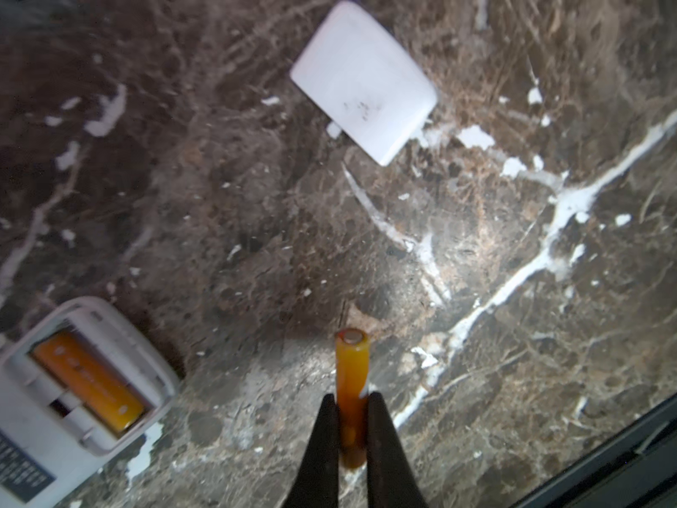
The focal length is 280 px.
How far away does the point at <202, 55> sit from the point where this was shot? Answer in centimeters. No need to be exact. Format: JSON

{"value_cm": 11}

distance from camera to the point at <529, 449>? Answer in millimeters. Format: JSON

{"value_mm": 142}

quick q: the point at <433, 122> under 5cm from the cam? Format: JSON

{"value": false}

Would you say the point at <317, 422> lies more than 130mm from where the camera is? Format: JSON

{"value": false}

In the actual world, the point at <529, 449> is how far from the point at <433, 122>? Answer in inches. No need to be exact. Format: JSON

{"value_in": 6}

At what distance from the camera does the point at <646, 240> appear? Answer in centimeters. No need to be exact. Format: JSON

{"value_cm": 12}

